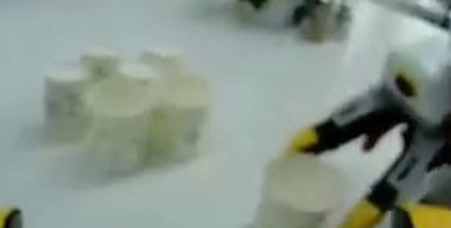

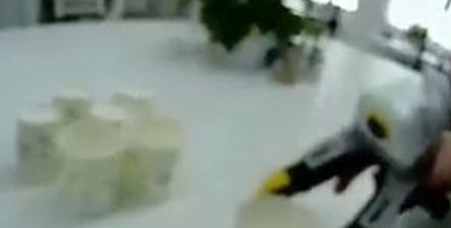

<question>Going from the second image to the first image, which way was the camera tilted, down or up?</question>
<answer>Down</answer>
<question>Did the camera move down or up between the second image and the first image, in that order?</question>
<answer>Down</answer>
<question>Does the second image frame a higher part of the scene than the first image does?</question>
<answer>Yes</answer>
